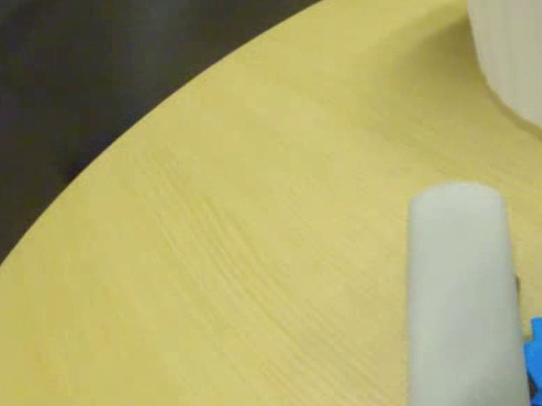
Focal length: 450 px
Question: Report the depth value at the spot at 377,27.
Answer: 13.8in

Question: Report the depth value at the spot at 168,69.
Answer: 15.8in

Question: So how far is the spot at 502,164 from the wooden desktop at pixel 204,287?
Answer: 7.1in

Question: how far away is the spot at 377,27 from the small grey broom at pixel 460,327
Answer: 12.6in

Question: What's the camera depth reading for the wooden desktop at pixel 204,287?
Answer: 9.7in

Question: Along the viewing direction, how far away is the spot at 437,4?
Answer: 13.5in

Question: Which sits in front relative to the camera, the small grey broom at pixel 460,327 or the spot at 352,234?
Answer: The small grey broom at pixel 460,327

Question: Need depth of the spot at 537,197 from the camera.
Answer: 7.3in

